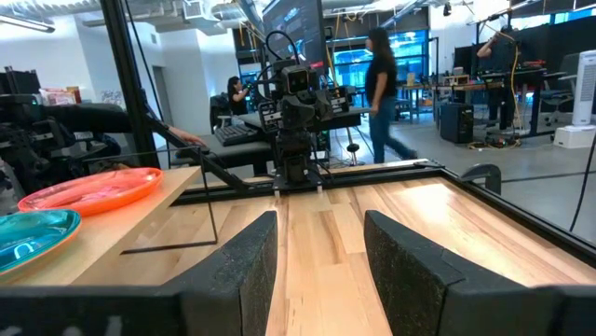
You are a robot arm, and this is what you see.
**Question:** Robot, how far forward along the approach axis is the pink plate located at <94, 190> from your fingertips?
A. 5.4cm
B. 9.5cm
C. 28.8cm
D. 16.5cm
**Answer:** C

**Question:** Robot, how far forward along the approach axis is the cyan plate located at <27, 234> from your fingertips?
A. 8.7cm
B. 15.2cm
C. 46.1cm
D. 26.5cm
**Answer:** B

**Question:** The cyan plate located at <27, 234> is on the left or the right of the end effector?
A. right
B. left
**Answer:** B

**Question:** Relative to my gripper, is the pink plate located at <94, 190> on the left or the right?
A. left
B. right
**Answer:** A

